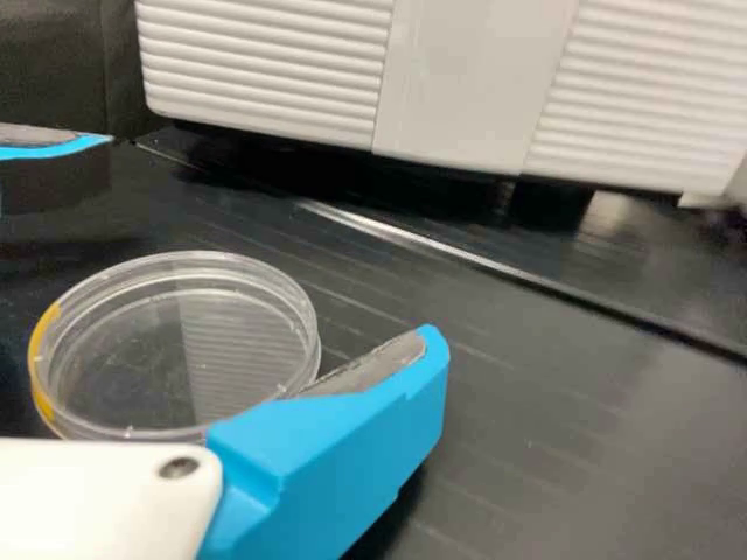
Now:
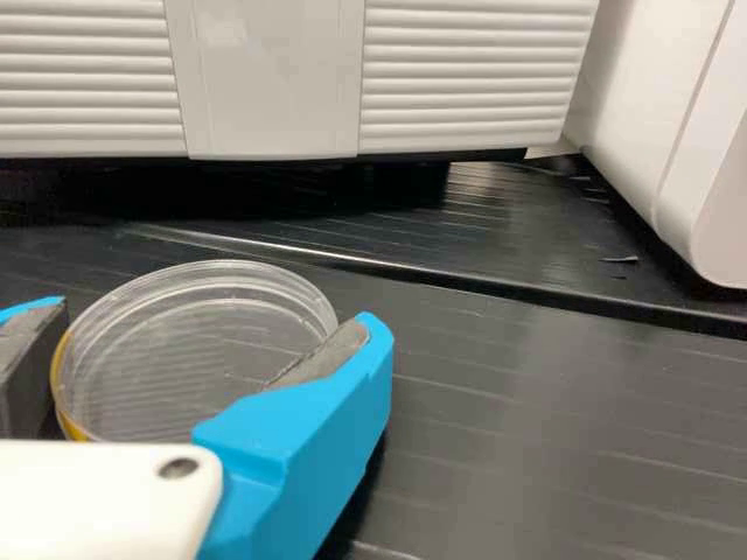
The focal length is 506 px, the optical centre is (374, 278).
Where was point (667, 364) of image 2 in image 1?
out of view
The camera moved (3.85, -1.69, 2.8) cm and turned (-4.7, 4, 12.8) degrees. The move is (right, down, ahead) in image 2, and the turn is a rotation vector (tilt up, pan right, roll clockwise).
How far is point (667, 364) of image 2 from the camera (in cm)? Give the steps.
Same point in image 1: out of view, so can't triangulate
Depth by eye ≈ 15.9 cm
